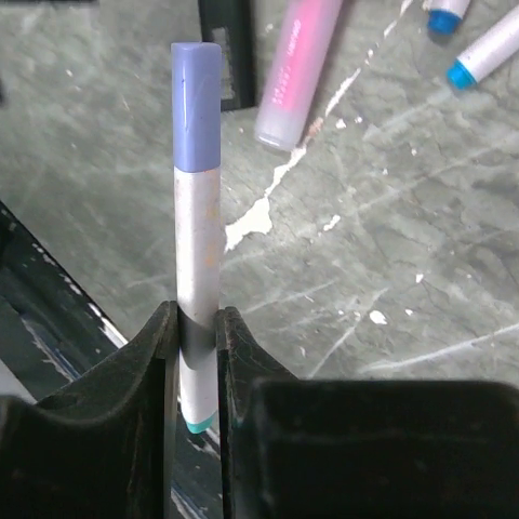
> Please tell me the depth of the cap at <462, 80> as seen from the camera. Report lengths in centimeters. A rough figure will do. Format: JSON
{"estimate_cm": 19}
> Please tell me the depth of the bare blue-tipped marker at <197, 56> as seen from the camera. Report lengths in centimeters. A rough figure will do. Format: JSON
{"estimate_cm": 11}
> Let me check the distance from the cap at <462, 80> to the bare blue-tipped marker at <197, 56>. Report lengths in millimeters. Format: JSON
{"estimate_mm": 132}
